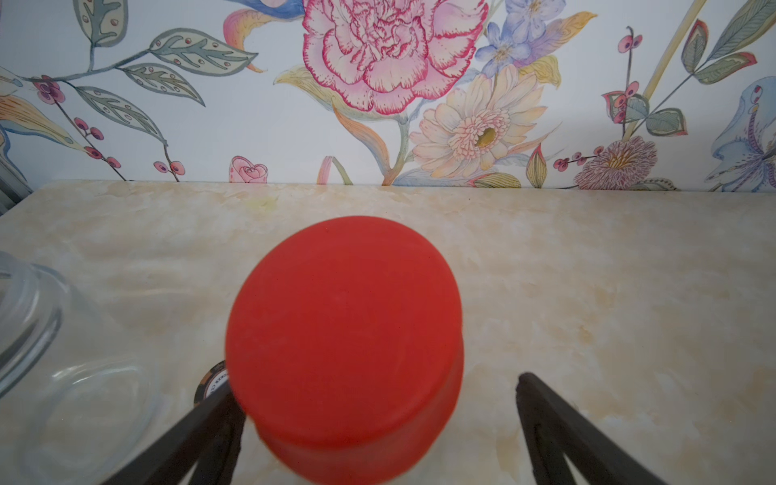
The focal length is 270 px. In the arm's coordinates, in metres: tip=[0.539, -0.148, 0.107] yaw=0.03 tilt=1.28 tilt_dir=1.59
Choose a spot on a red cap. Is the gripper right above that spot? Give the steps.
Red cap: at (346, 340)
Where the gripper would land: (384, 390)
Offset right in the image ≈ -0.011 m
Offset up in the image ≈ -0.004 m
Image right, in the arm's axes = (cos(yaw), sin(yaw)) = (cos(0.03), sin(0.03)) = (1.000, 0.030)
Image up, in the arm's axes = (-sin(yaw), cos(yaw)) = (-0.030, 1.000)
Move = offset right · image right + offset up · image up = -0.011 · (1.000, 0.030) + (-0.004) · (-0.030, 1.000) = (-0.011, -0.004) m
New position = tip + move = (0.539, -0.148) + (-0.011, -0.004) = (0.528, -0.152) m
Length of the move = √((-0.011)² + (-0.004)²) = 0.012 m
Lined up (within 0.02 m)? 0.012 < 0.02, so yes
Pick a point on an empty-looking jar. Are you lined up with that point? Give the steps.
Empty-looking jar: at (79, 391)
Where the gripper would land: (384, 390)
Offset right in the image ≈ -0.193 m
Offset up in the image ≈ 0.029 m
Image right, in the arm's axes = (cos(yaw), sin(yaw)) = (cos(0.03), sin(0.03)) = (1.000, 0.030)
Image up, in the arm's axes = (-sin(yaw), cos(yaw)) = (-0.030, 1.000)
Move = offset right · image right + offset up · image up = -0.193 · (1.000, 0.030) + 0.029 · (-0.030, 1.000) = (-0.194, 0.023) m
New position = tip + move = (0.539, -0.148) + (-0.194, 0.023) = (0.345, -0.125) m
Length of the move = √((-0.194)² + 0.023²) = 0.195 m
Lined up (within 0.02 m)? 0.195 ≥ 0.02, so no
